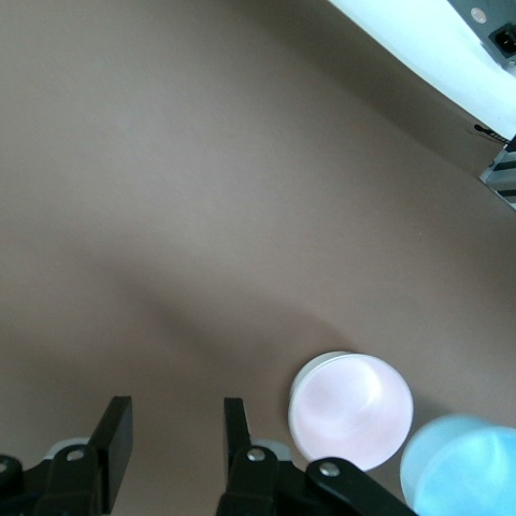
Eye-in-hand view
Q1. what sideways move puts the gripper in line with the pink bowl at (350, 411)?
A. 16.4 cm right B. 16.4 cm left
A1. A

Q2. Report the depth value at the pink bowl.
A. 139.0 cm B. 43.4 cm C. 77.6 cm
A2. B

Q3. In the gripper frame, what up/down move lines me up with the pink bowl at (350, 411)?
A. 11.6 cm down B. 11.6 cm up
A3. A

